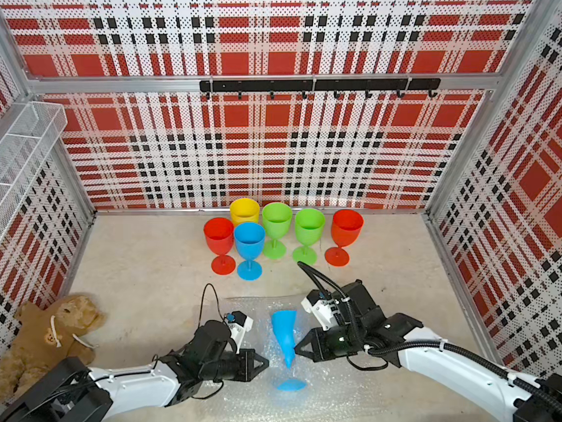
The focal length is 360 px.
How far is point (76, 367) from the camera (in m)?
0.480
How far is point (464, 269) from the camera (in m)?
1.105
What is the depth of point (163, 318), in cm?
98.8
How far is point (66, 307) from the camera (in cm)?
89.5
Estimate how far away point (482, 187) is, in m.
1.026
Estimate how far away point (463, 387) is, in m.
0.507
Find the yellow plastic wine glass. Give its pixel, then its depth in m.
(248, 209), 1.060 m
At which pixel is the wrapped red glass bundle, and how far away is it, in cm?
(219, 232), 96.3 cm
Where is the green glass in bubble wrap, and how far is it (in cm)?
(278, 214), 102.5 cm
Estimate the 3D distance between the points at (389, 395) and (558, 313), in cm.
40.1
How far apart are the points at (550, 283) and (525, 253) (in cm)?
9.6
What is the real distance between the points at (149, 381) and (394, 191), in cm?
100.9
